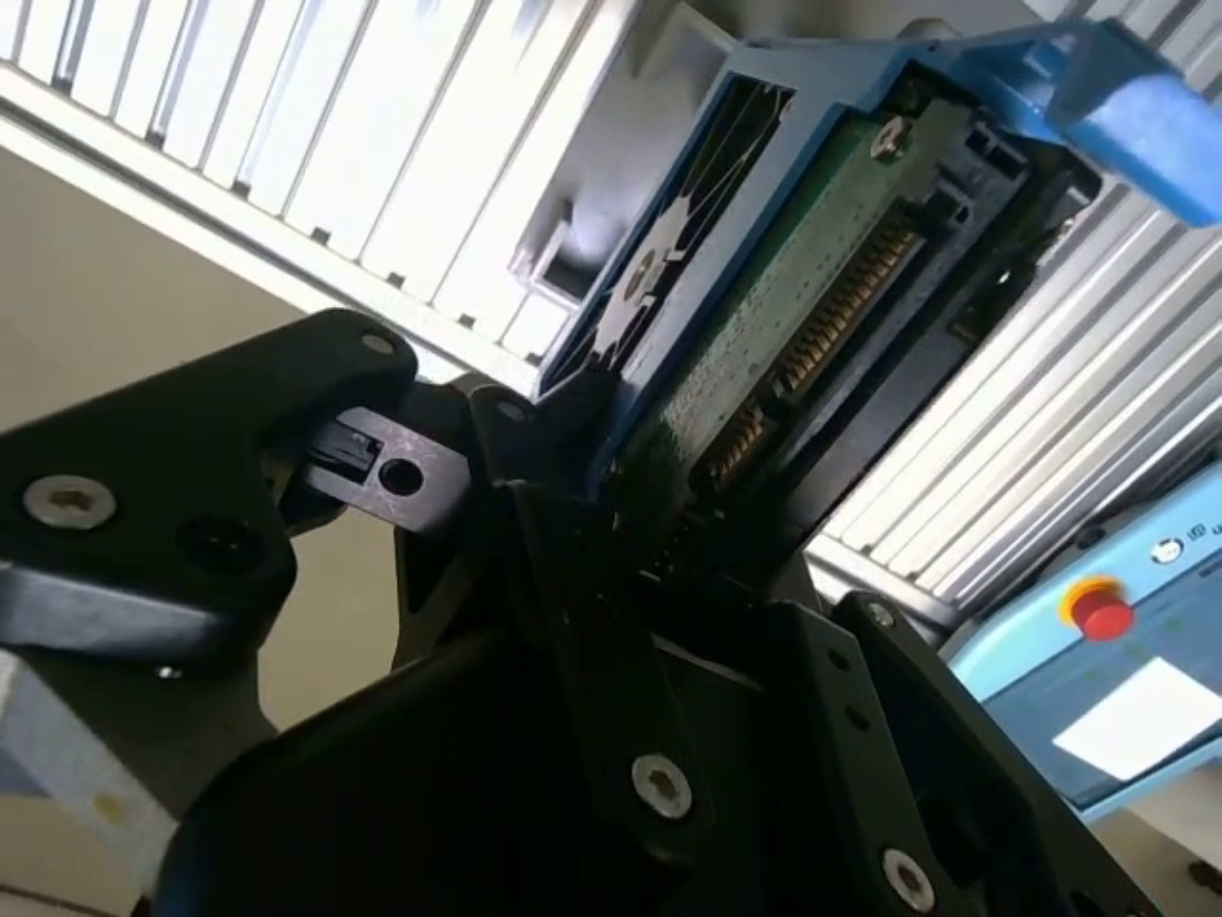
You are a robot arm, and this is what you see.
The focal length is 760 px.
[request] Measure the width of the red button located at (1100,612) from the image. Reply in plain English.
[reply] The breadth of the red button located at (1100,612) is about 2.6 cm.
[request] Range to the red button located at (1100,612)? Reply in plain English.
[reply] The distance from the camera to the red button located at (1100,612) is 41.9 cm.
